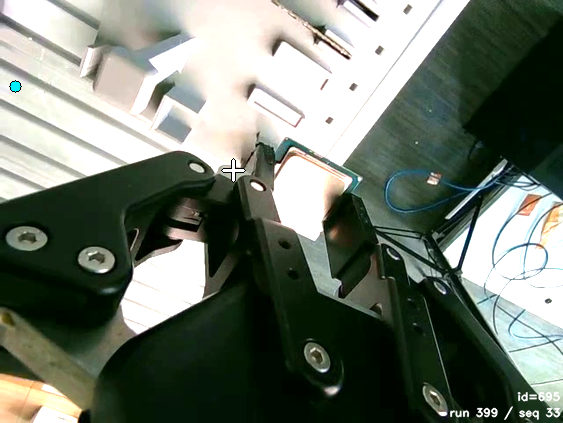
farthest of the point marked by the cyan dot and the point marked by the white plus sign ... point marked by the cyan dot
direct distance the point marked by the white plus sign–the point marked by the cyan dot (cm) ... 34
